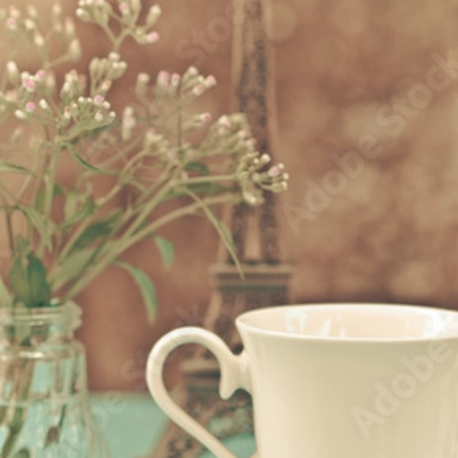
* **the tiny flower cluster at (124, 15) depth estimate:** 68.0 centimetres
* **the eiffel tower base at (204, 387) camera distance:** 79.9 centimetres
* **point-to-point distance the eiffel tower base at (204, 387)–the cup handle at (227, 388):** 12.6 centimetres
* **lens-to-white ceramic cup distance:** 64.1 centimetres
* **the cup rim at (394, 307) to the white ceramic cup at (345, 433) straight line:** 7.5 centimetres
